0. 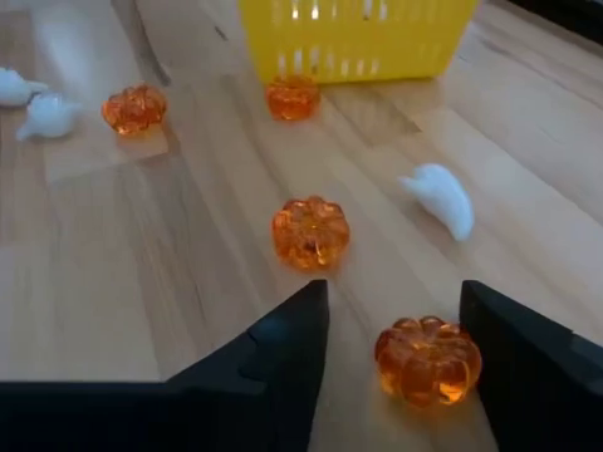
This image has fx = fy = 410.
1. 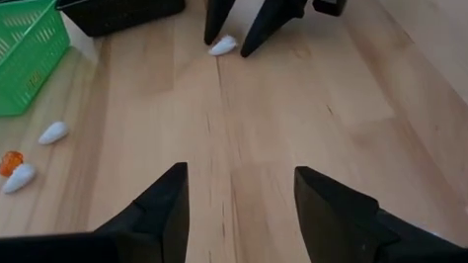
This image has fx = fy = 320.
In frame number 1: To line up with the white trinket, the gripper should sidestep left.
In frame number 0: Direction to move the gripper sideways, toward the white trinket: right.
